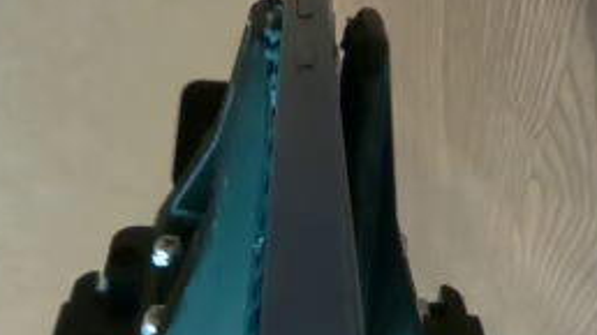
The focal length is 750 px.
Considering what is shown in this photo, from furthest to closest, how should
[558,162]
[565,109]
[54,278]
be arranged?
[54,278]
[558,162]
[565,109]

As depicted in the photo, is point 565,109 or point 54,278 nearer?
point 565,109

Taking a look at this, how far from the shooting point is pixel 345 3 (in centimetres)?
55.4

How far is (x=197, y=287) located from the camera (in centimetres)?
12.5

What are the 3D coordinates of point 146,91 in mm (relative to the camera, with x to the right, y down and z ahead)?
(-120, -61, 606)

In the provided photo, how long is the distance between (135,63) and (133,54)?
1.0 cm

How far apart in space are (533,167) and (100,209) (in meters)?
0.402

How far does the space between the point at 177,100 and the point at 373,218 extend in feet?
1.732

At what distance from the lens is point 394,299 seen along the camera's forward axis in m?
0.129

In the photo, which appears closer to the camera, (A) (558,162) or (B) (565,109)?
(B) (565,109)

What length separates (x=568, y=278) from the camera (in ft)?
1.711

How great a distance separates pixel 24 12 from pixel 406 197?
414mm

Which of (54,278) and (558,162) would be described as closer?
(558,162)

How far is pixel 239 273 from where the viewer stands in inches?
4.86

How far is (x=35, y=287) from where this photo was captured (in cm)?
72.4

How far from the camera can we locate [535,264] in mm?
556

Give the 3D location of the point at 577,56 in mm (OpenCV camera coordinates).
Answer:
(130, -52, 342)

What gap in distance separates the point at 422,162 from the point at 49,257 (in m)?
0.351

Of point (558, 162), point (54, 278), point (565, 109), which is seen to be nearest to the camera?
point (565, 109)

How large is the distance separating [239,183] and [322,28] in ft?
0.091

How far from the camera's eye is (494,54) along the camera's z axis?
0.409 m

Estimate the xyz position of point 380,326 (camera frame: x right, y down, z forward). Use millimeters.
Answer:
(14, 27, 130)

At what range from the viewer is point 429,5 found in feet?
1.441
